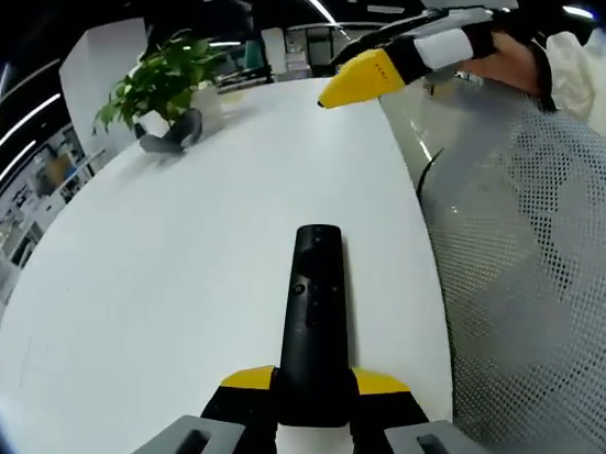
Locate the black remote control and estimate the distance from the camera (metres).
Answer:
[315, 321], 0.122 metres

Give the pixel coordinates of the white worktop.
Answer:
(173, 255)

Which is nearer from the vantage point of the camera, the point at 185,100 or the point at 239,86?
the point at 185,100

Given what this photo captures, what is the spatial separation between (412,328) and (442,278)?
5.9 cm

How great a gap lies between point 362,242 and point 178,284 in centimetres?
17.4

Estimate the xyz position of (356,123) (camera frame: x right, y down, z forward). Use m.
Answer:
(0.105, -0.211, 0.430)

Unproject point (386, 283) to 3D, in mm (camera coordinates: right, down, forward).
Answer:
(63, 42, 164)

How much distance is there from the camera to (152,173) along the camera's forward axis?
0.430m

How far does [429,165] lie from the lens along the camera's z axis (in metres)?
0.229

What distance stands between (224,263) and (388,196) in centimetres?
18.2

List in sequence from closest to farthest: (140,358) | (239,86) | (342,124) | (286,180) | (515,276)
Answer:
(515,276) < (140,358) < (286,180) < (342,124) < (239,86)

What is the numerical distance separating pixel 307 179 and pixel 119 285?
10.42 inches

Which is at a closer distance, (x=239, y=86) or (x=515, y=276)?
(x=515, y=276)

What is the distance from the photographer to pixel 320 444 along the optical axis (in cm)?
8.8

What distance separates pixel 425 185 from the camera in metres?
0.228

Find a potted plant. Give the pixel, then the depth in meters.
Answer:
[167, 79], 0.409 meters

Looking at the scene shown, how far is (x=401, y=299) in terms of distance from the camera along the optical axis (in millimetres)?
152

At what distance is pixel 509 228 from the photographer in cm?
12.0

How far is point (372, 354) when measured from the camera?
0.416 ft

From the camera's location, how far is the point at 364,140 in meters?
0.361
